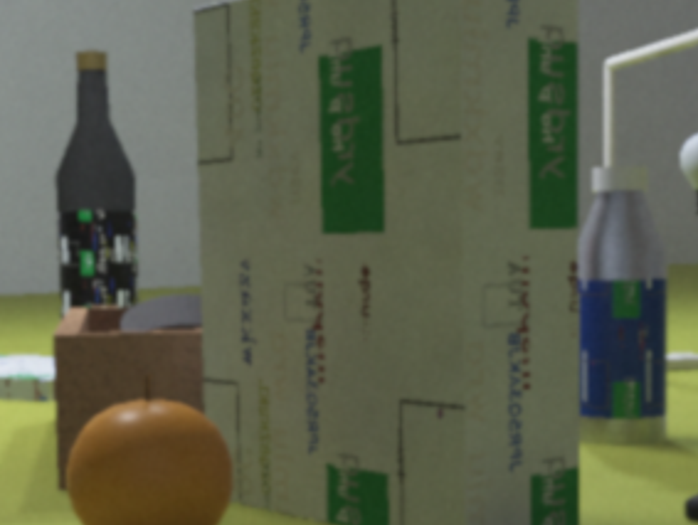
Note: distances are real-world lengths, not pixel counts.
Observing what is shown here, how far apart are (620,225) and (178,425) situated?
36.2 centimetres

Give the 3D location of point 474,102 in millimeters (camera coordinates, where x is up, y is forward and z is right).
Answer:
(58, 524, 45)

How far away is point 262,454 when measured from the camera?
61.3cm

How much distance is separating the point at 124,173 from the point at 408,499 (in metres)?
0.856

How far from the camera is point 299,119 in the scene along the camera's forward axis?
1.931 feet

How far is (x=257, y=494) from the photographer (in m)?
0.617

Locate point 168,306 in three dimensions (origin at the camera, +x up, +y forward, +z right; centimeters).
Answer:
(-2.5, 80.5, -10.2)

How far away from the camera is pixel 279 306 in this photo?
60.2 centimetres

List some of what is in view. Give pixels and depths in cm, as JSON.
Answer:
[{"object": "bottle", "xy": [94, 203], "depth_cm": 133.3}]

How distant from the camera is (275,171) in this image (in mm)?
602

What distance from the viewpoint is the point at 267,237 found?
60.7 cm

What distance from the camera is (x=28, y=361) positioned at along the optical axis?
1230mm

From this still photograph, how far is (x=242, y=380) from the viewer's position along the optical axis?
0.623 meters
